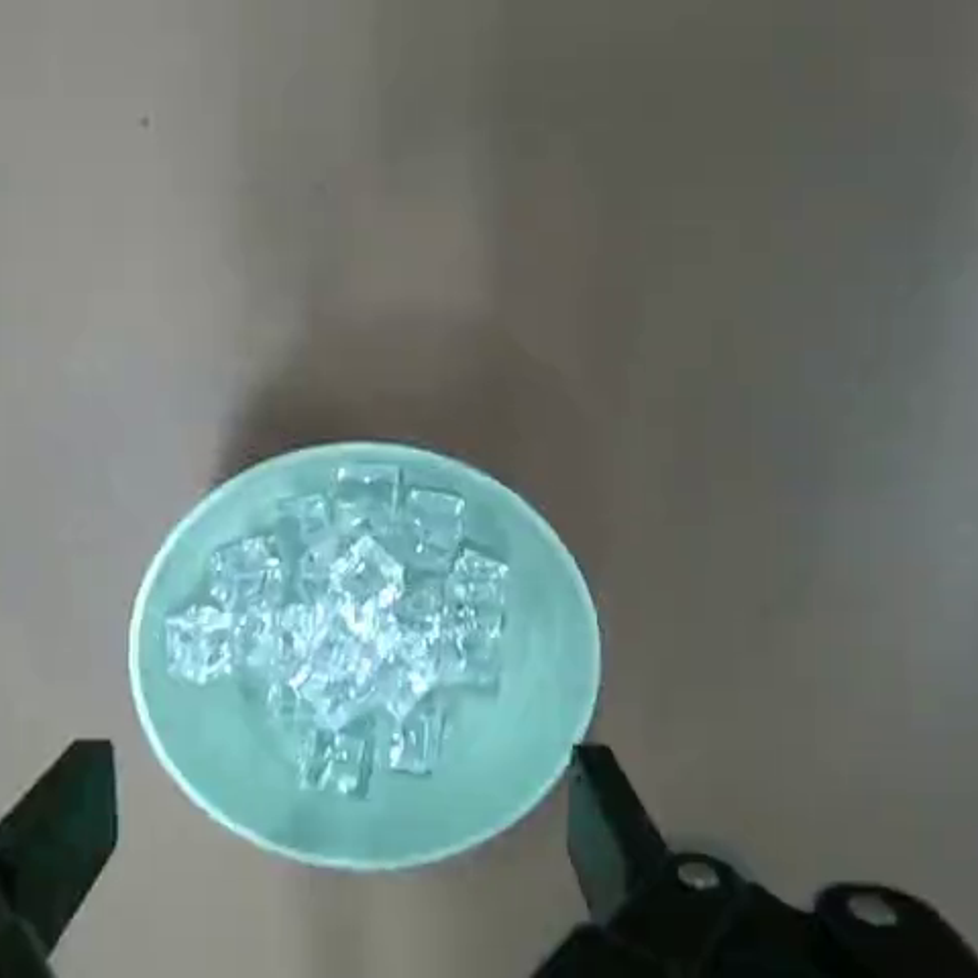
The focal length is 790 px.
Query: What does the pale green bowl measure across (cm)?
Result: It measures about 13.6cm.
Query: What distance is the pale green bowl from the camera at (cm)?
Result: About 26.3cm.
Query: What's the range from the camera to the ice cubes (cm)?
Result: I'd say 25.9cm.
